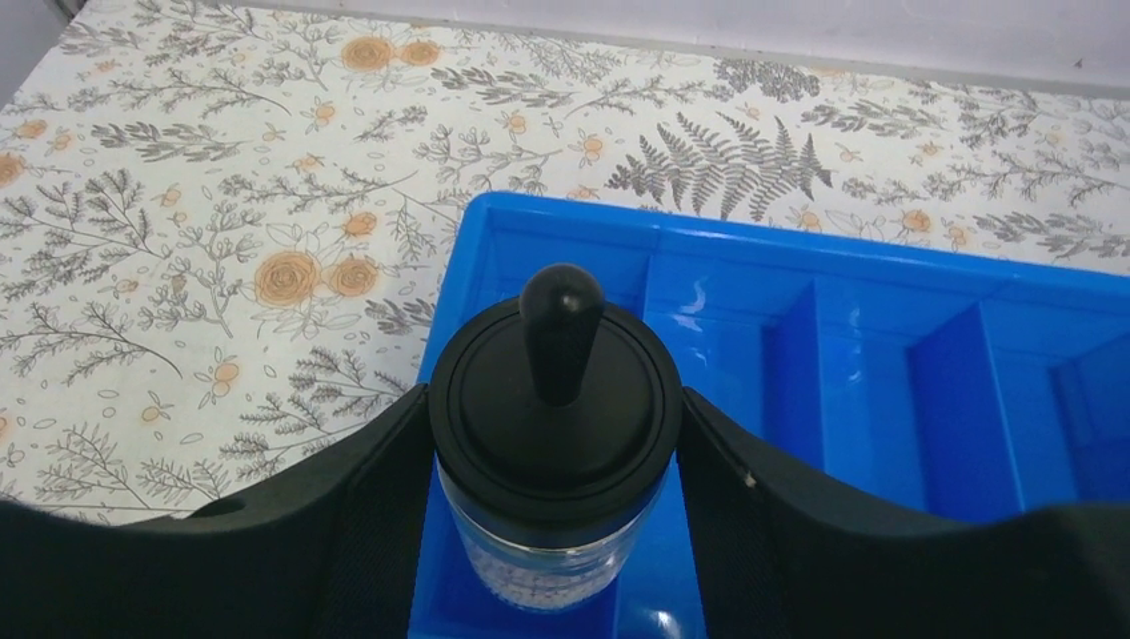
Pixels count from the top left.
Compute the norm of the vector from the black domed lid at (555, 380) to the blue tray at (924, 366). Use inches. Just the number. 11.0
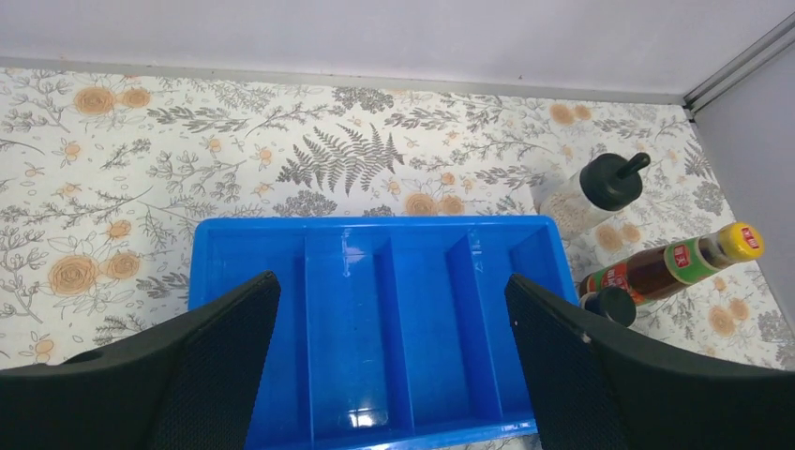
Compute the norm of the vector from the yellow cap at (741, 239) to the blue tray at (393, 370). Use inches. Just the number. 12.7
